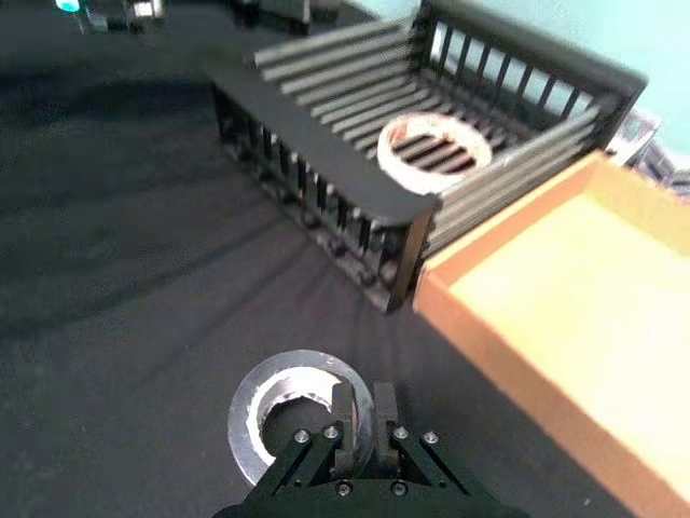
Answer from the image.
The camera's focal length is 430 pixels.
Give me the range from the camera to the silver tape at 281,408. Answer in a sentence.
The camera is separated from the silver tape at 281,408 by 9 inches.
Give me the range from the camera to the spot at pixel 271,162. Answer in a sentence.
The camera is separated from the spot at pixel 271,162 by 13 inches.
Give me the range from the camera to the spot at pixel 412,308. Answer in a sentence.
The camera is separated from the spot at pixel 412,308 by 11 inches.
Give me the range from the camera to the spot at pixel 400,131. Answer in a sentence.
The camera is separated from the spot at pixel 400,131 by 15 inches.
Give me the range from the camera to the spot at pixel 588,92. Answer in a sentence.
The camera is separated from the spot at pixel 588,92 by 13 inches.
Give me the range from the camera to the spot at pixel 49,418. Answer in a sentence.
The camera is separated from the spot at pixel 49,418 by 9 inches.
